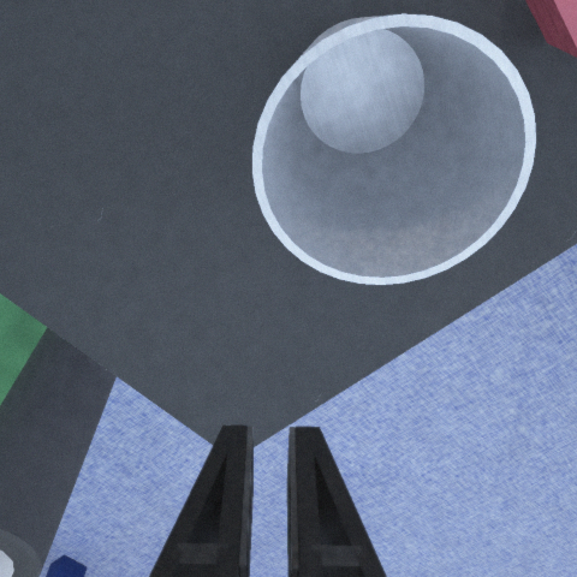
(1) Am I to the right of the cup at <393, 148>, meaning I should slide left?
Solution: No
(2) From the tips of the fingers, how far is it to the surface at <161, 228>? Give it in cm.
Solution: ~20cm
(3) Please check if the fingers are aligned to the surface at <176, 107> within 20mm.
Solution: No
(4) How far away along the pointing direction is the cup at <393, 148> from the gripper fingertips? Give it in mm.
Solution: ~173mm
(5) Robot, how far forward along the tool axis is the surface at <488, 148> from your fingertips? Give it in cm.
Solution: ~11cm
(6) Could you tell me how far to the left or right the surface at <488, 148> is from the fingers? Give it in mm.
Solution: Right: 72mm
